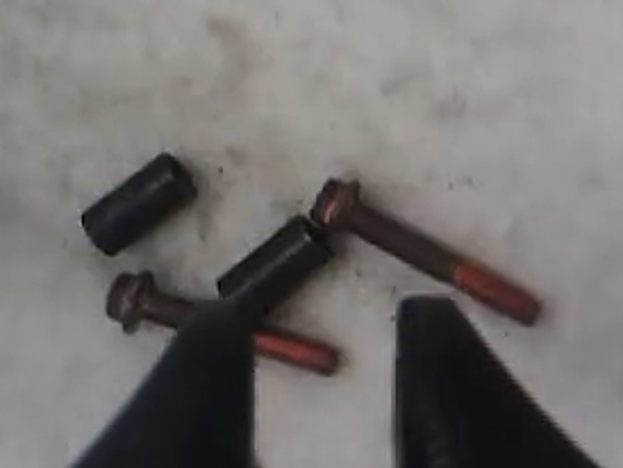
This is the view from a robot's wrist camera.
In the real scene, pixel (335, 355) and pixel (478, 353) are separated by 10 inches, point to point.
Pixel (615, 226) sits 13 inches from the camera.
Weighing pixel (478, 353) against pixel (57, 135) for camera distance, the nearer is pixel (478, 353).
The Euclidean distance from pixel (57, 135) to pixel (615, 226) measures 7 inches.
The depth of pixel (251, 235) is 14 inches.
Relative to the camera, pixel (605, 291) sits at a depth of 13 inches.
